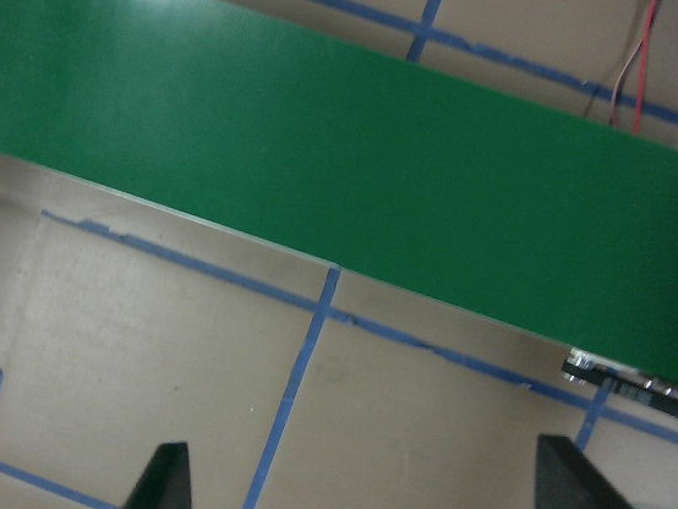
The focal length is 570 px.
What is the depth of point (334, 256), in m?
0.386
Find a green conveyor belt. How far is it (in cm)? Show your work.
Position in the image: (525, 214)
Endpoints: (288, 246), (355, 48)
Span in the image = √((355 − 288)² + (246 − 48)²) = 209 px
Actual span ≈ 13.9 cm
Depth = focal length × actual span / span in the image = 570 × 13.9 / 209 = 37.9 cm
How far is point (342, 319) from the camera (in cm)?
46.5
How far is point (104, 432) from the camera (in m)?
0.491
